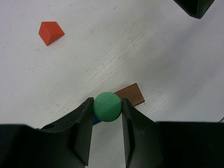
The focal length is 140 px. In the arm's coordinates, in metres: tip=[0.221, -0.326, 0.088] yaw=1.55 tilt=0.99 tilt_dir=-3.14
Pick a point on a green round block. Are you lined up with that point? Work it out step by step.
Green round block: pixel (107, 106)
Where the gripper would land if lowered straight down: (106, 107)
Gap right in the picture: about 0.003 m
Gap up in the picture: about 0.001 m
Picture right, in the arm's axes = (cos(yaw), sin(yaw)) = (cos(1.55), sin(1.55)) = (0.021, 1.000)
Picture up, in the arm's axes = (-sin(yaw), cos(yaw)) = (-1.000, 0.021)
Move = gap right * picture right + gap up * picture up = 0.003 * (0.021, 1.000) + 0.001 * (-1.000, 0.021) = (-0.001, 0.003) m
Goal = tip + move = (0.221, -0.326) + (-0.001, 0.003) = (0.220, -0.323) m
Distance to move = sqrt((-0.001)^2 + 0.003^2) = 0.003 m
Lined up (within 0.02 m)? 0.003 < 0.02, so yes
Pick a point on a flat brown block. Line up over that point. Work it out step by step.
Flat brown block: pixel (131, 95)
Where the gripper would land if lowered straight down: (106, 107)
Gap right in the picture: about 0.033 m
Gap up in the picture: about 0.017 m
Picture right, in the arm's axes = (cos(yaw), sin(yaw)) = (cos(1.55), sin(1.55)) = (0.021, 1.000)
Picture up, in the arm's axes = (-sin(yaw), cos(yaw)) = (-1.000, 0.021)
Move = gap right * picture right + gap up * picture up = 0.033 * (0.021, 1.000) + 0.017 * (-1.000, 0.021) = (-0.016, 0.033) m
Goal = tip + move = (0.221, -0.326) + (-0.016, 0.033) = (0.205, -0.293) m
Distance to move = sqrt((-0.016)^2 + 0.033^2) = 0.037 m
Lined up already (within 0.02 m)? 0.037 >= 0.02, so no
